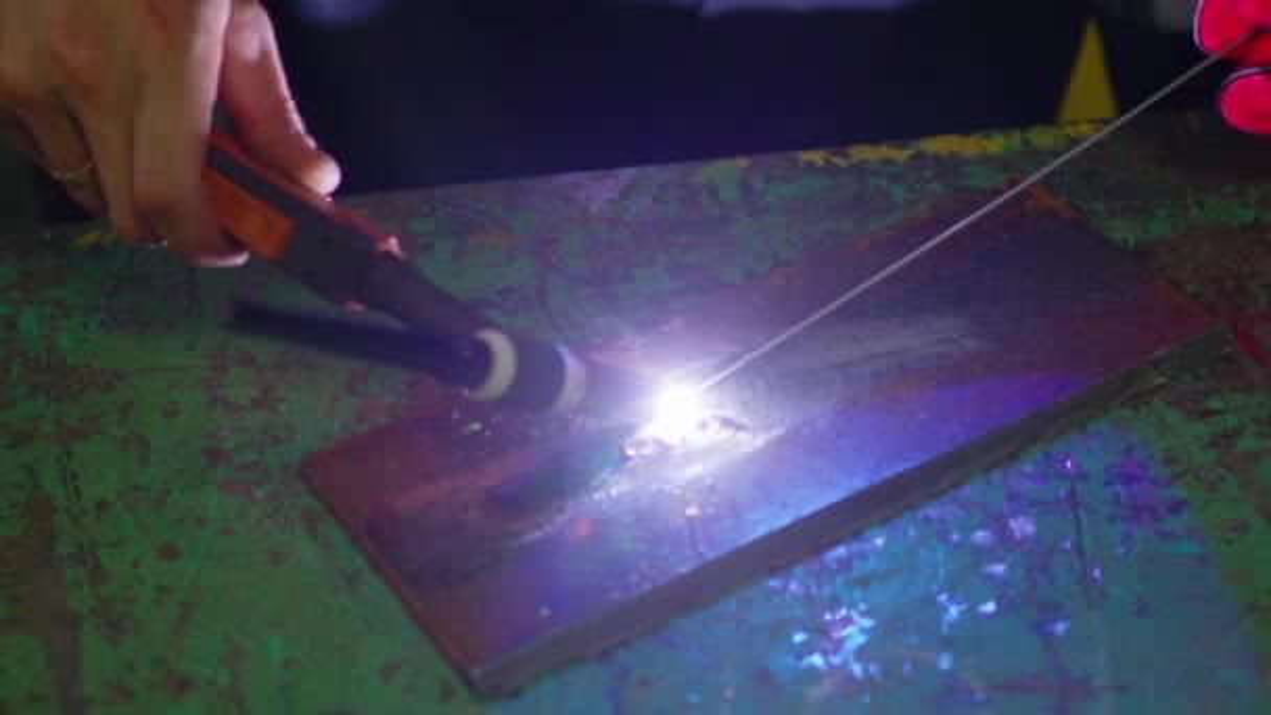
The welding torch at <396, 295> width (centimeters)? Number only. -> 3.2
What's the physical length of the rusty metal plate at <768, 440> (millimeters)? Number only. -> 274
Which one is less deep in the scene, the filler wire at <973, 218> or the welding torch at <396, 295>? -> welding torch
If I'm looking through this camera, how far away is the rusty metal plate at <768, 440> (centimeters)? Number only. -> 65.5
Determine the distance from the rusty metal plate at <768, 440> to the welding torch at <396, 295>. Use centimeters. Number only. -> 13.6
